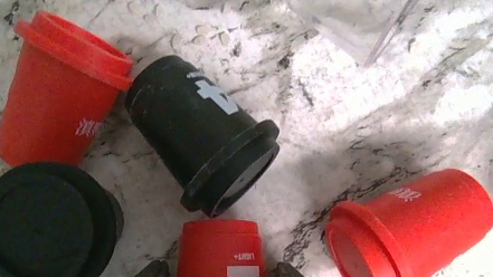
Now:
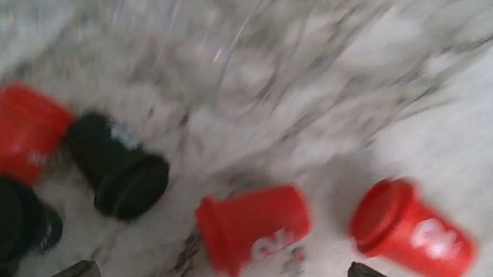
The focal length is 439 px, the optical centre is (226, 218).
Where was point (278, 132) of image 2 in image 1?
[417, 76]
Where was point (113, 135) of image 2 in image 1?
[205, 91]
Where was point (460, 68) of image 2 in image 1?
out of view
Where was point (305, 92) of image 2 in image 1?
[455, 15]
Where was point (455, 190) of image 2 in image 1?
out of view
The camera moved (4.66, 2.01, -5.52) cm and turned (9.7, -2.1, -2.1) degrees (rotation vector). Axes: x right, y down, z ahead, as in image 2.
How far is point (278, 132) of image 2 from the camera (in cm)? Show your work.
In image 1: (417, 76)
Lens distortion: small
With the camera's turn undone = (417, 76) rotated by (-9.7, 2.1, 2.1) degrees = (432, 160)
Parallax in x = 432 - 278 = 154 px
Pixels from centre = 432 - 226 = 206 px
Depth = (focal length · move right - pixels from centre · move ahead) / parallax = (439 · 4.66 - 206 · (-5.52)) / 154 = (2045.74 - (-1137.12)) / 154 = 3182.86 / 154 = 20.7 cm
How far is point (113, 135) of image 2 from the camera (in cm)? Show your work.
In image 1: (205, 91)
Lens distortion: small
With the camera's turn undone = (205, 91) rotated by (-9.7, 2.1, 2.1) degrees = (225, 168)
Parallax in x = 225 - 113 = 112 px
Pixels from centre = 225 - 226 = -1 px
Depth = (focal length · move right - pixels from centre · move ahead) / parallax = (439 · 4.66 - (-1) · (-5.52)) / 112 = (2045.74 - 5.52) / 112 = 2040.22 / 112 = 18.2 cm
